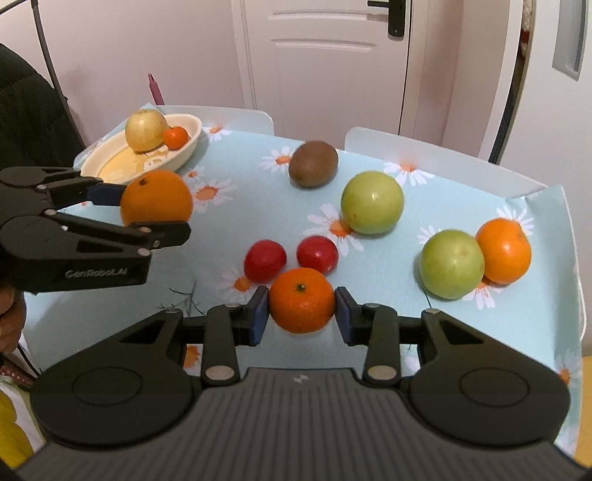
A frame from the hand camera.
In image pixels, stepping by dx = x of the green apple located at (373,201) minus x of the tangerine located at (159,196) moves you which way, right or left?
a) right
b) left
a) right
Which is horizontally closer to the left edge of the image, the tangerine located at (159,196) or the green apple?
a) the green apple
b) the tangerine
b) the tangerine
